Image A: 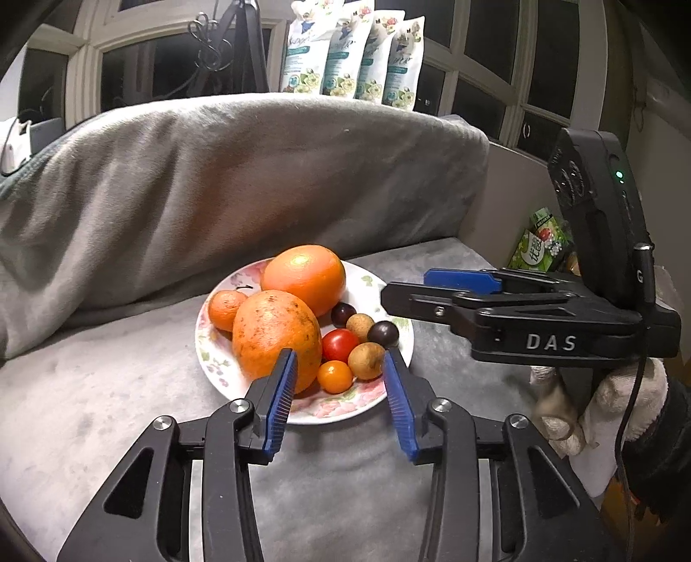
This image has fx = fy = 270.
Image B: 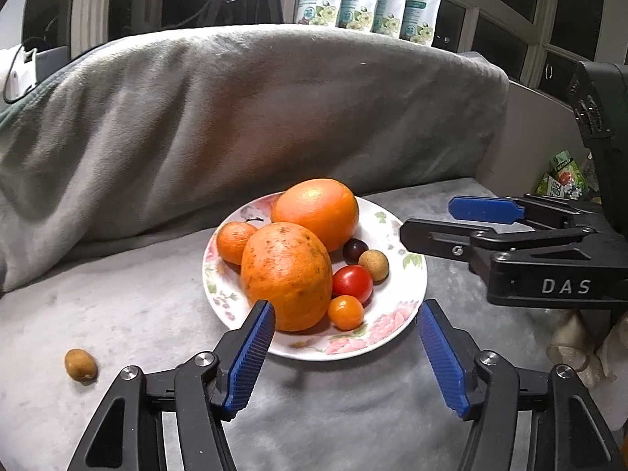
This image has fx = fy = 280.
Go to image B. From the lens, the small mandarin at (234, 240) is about one hundred eighty-nine millimetres away.
